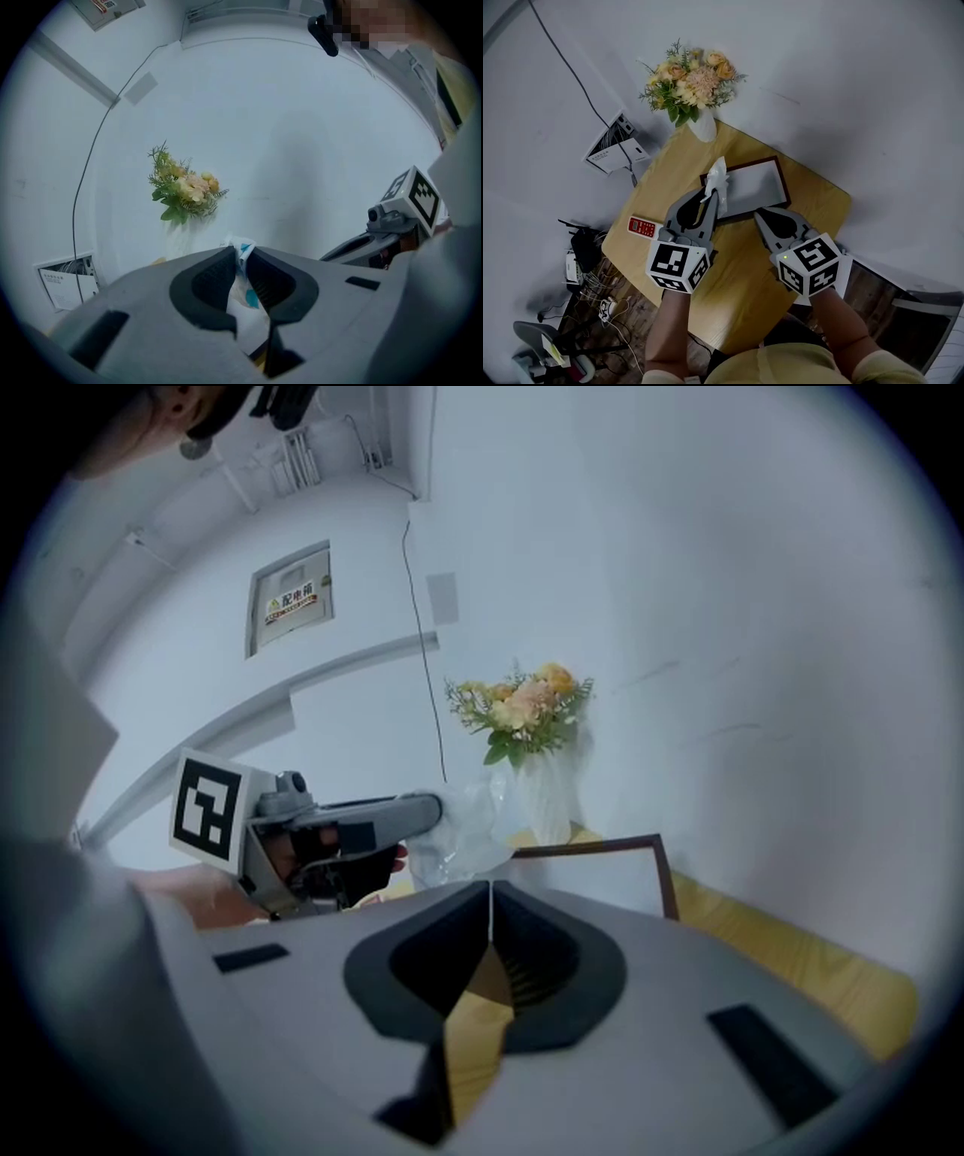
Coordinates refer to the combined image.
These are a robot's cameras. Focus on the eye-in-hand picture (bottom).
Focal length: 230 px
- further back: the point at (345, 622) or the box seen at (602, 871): point at (345, 622)
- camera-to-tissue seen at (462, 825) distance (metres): 0.187
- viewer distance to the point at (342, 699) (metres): 0.796
